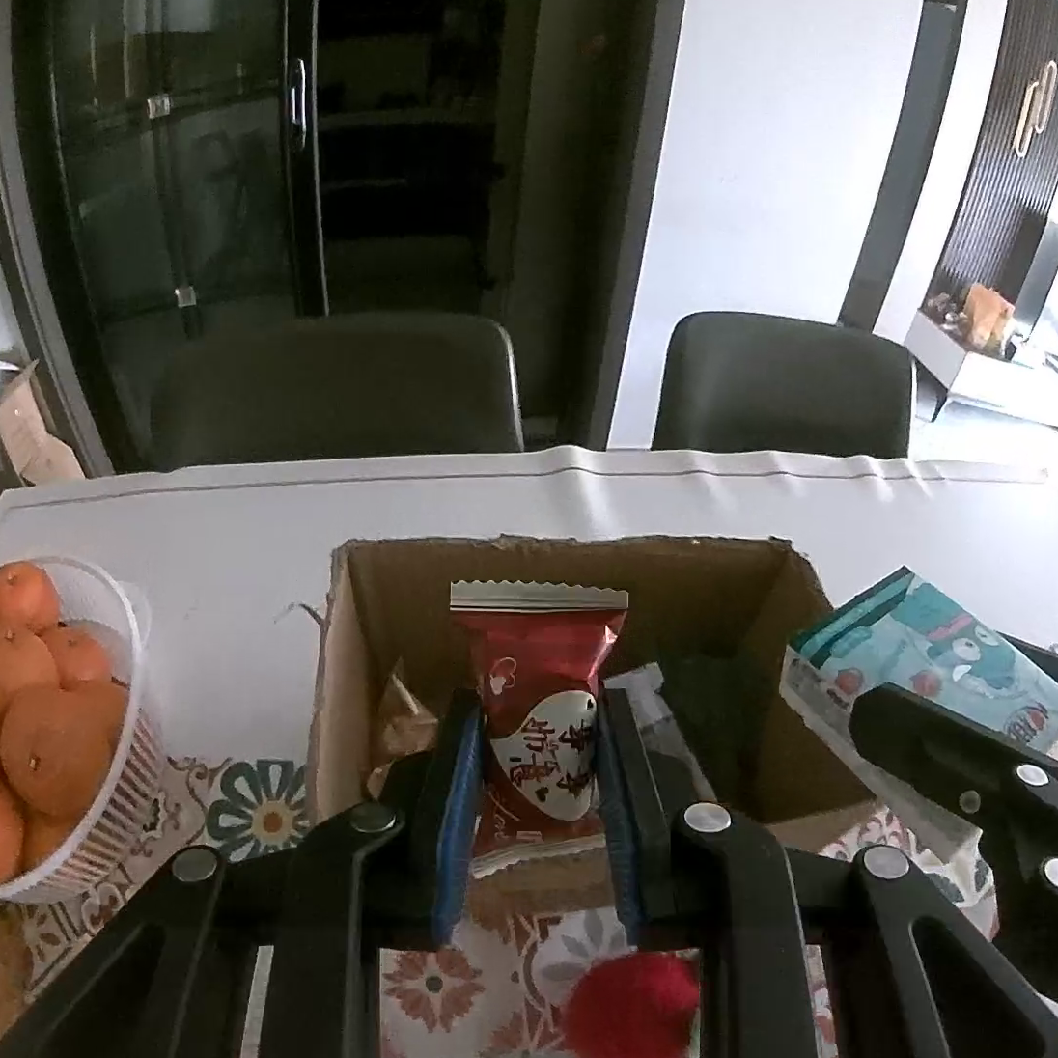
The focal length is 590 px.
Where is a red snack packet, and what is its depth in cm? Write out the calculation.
Pixel: (542, 643)
Edges: (516, 824), (540, 584)
Size in pixels = √((540 − 516)² + (824 − 584)²) = 241 px
Real size ≈ 5.0 cm
Depth = focal length × real size ÷ size in pixels = 590 × 5.0 ÷ 241 = 12.2 cm
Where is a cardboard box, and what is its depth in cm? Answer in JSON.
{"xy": [702, 595], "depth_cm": 31.2}
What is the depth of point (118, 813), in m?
0.257
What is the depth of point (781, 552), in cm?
29.5
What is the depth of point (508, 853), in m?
0.117
